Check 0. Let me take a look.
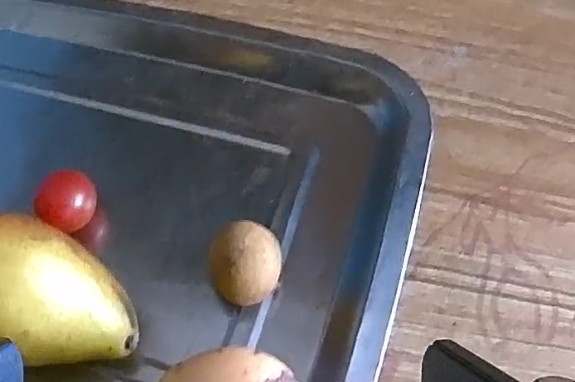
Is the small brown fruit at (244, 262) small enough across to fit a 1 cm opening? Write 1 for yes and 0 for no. 0
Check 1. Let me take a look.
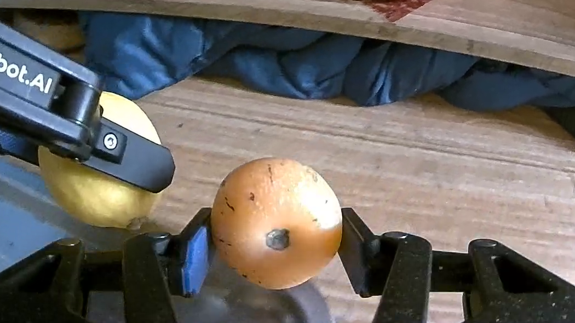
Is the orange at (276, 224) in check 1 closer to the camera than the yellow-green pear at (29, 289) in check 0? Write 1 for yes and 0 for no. 1
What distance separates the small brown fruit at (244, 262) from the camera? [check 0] 20.7 cm.
